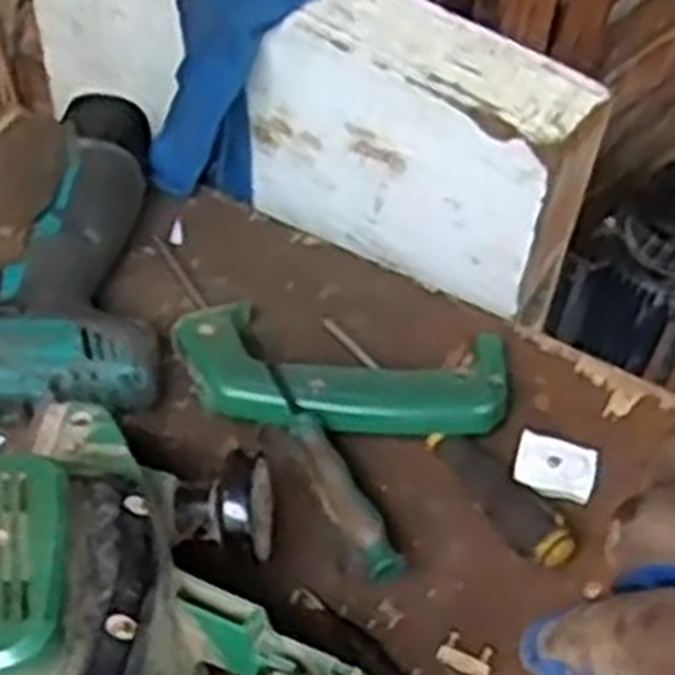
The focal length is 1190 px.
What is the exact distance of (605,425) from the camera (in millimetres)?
609

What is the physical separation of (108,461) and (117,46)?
0.29m

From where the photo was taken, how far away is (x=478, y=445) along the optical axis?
589 mm

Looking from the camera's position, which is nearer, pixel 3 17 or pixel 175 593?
pixel 175 593

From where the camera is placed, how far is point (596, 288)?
4.001 ft

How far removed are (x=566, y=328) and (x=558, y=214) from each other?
651 mm

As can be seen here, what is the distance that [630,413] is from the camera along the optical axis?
609 millimetres

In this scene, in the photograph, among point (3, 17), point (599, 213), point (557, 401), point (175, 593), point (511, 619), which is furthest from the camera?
point (599, 213)

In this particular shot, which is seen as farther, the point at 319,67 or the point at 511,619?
the point at 319,67

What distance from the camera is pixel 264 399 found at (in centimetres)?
58.1

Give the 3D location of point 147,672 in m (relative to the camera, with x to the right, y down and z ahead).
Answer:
(-0.068, 0.121, 0.418)

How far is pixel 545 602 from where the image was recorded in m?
0.55

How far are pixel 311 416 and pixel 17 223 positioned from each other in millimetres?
210

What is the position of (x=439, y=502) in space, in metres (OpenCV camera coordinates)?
(0.050, 0.082, 0.584)

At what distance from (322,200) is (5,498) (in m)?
0.31

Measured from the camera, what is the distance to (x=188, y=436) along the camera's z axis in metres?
0.61

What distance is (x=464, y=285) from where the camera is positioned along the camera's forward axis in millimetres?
674

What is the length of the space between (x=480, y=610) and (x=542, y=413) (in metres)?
0.11

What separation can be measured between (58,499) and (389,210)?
29.9 cm

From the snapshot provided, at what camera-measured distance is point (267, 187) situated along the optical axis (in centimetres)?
70.7

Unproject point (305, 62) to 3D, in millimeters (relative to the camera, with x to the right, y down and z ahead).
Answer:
(-16, -137, 622)

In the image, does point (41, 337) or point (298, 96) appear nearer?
point (41, 337)

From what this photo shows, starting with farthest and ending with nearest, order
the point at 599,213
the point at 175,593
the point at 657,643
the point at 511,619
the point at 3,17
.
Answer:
the point at 599,213 → the point at 3,17 → the point at 511,619 → the point at 175,593 → the point at 657,643
